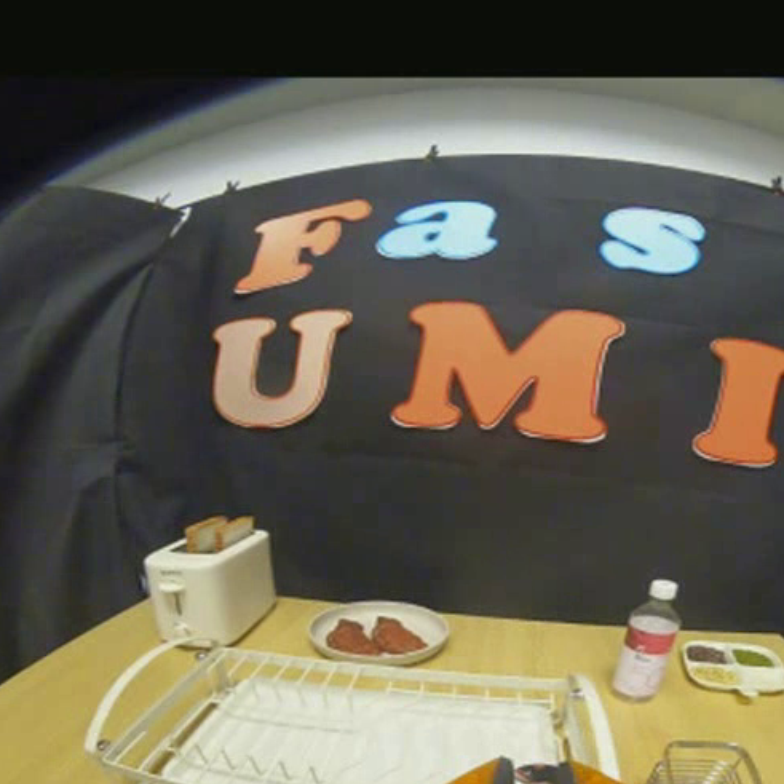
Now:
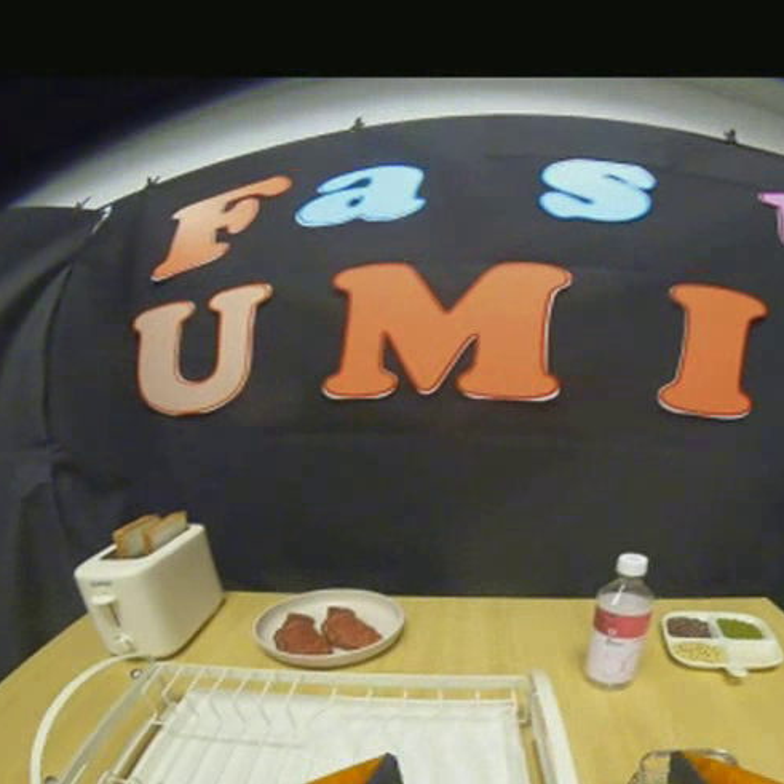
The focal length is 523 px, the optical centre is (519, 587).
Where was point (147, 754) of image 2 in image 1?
[201, 729]
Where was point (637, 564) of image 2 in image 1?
[668, 589]
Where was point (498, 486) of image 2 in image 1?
[544, 517]
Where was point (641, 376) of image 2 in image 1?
[679, 423]
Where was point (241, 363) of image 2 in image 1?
[317, 384]
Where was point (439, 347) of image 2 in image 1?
[502, 386]
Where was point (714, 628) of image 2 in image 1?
[729, 656]
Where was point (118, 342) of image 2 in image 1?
[196, 349]
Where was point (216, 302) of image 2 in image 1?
[297, 323]
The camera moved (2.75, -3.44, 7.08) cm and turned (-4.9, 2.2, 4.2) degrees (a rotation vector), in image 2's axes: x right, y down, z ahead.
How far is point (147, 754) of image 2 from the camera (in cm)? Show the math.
In image 1: (201, 729)
Lens distortion: too large to triangulate
Depth ≈ 41.0 cm
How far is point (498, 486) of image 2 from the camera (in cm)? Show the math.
In image 1: (544, 517)
Lens distortion: too large to triangulate
Depth ≈ 81.0 cm
